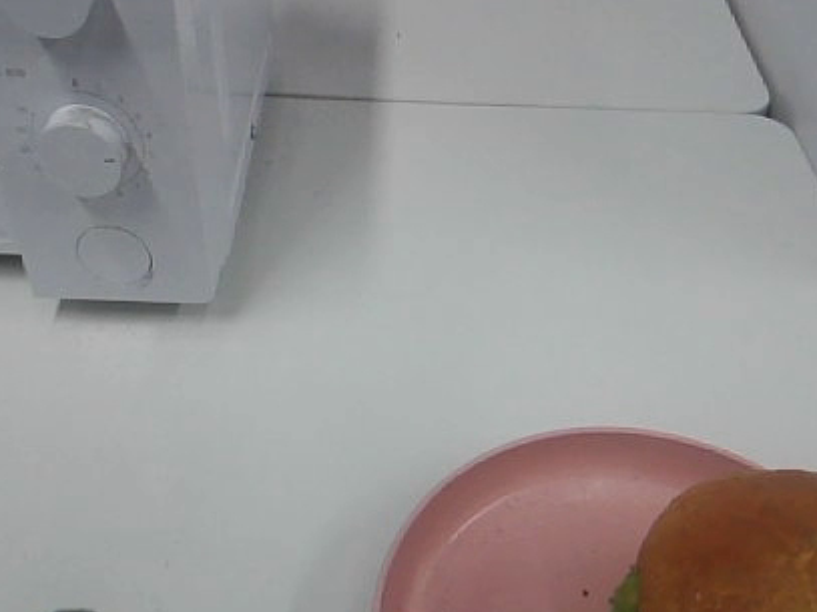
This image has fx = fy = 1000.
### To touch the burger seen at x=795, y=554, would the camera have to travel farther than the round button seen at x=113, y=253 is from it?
no

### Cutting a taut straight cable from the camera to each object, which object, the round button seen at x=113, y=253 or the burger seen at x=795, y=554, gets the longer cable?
the round button

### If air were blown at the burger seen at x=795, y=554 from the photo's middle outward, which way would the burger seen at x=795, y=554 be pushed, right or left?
right

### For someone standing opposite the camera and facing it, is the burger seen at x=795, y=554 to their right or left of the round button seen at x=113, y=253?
left

